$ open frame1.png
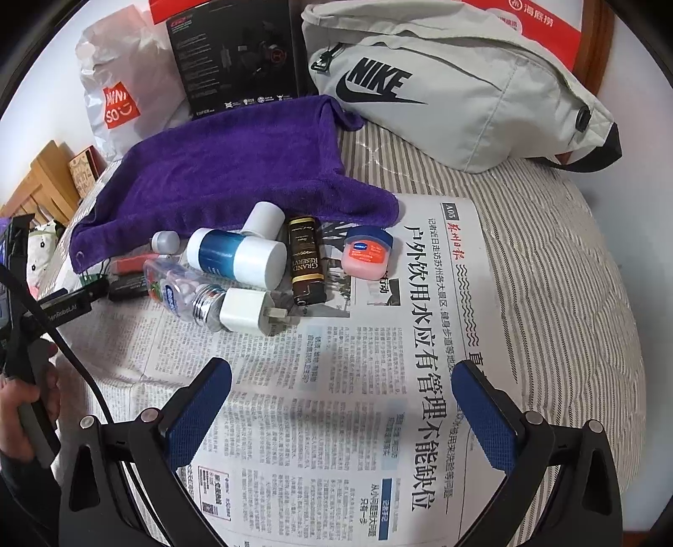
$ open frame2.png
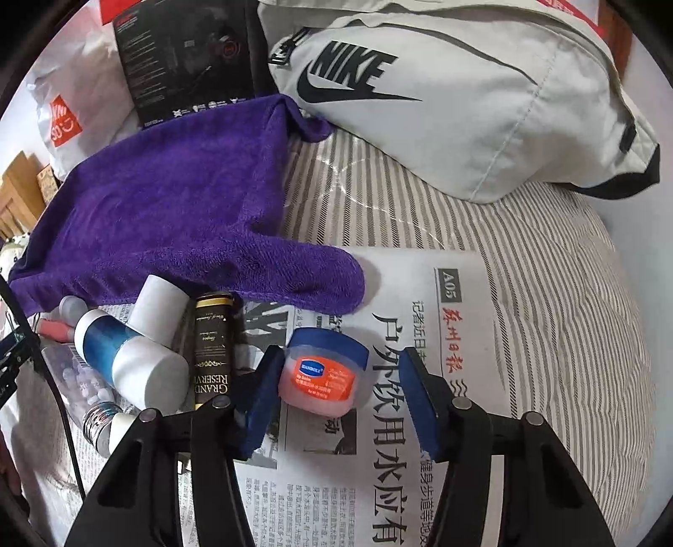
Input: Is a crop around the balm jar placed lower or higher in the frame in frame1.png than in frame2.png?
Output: Higher
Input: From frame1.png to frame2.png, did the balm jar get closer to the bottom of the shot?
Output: Yes
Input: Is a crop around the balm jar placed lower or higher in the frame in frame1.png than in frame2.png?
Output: Higher
